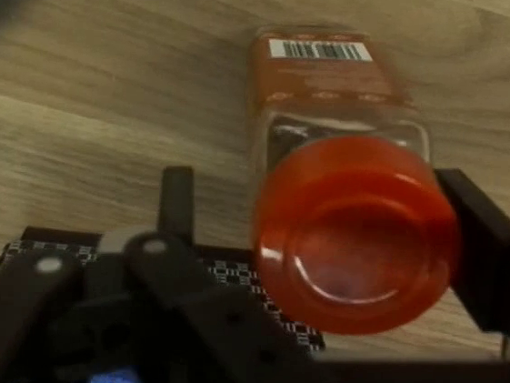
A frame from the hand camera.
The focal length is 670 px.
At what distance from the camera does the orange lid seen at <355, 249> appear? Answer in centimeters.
13.4 centimeters
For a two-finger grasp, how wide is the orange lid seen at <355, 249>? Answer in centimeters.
4.1 centimeters
